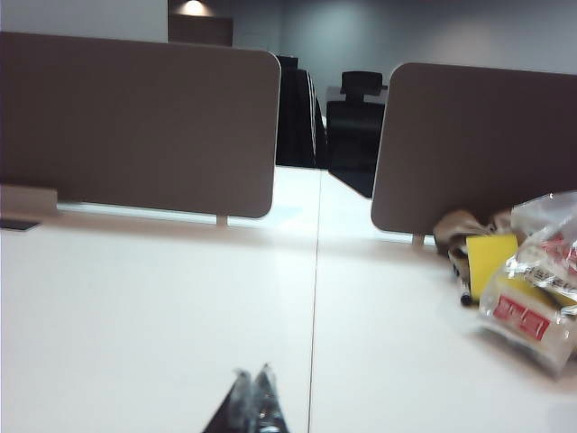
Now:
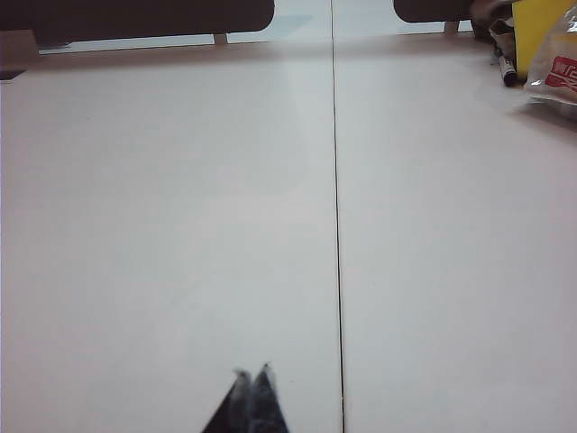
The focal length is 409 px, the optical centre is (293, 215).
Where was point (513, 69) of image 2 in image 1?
[468, 292]
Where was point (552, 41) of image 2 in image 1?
[497, 281]
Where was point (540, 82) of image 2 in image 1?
[489, 313]
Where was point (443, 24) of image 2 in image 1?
[411, 236]
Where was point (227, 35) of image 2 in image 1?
[228, 218]
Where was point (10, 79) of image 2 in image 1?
[23, 230]
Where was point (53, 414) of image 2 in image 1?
out of view
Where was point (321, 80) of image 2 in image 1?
[305, 275]
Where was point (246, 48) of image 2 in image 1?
[243, 231]
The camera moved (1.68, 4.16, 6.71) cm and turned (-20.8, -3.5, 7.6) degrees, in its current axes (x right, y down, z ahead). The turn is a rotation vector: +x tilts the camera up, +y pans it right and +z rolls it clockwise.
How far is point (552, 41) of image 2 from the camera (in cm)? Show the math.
Same point in image 1: (497, 281)
Lens distortion: small
With the camera's turn undone = (497, 281) rotated by (20.8, 3.5, -7.6) degrees = (531, 100)
Disparity in y = 100 - 41 = 59 px
Pixels from centre = 100 - 215 = -115 px
Depth = (focal length * move down - pixels from centre * move ahead) / disparity = (409 * 4.16 - (-115) * 6.71) / 59 = (1701.44 - (-771.65)) / 59 = 2473.09 / 59 = 41.9 cm
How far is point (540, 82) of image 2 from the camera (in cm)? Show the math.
Same point in image 1: (489, 313)
Lens distortion: small
With the camera's turn undone = (489, 313) rotated by (20.8, 3.5, -7.6) degrees = (521, 134)
Disparity in y = 134 - 82 = 52 px
Pixels from centre = 134 - 215 = -81 px
Depth = (focal length * move down - pixels from centre * move ahead) / disparity = (409 * 4.16 - (-81) * 6.71) / 52 = (1701.44 - (-543.51)) / 52 = 2244.95 / 52 = 43.2 cm
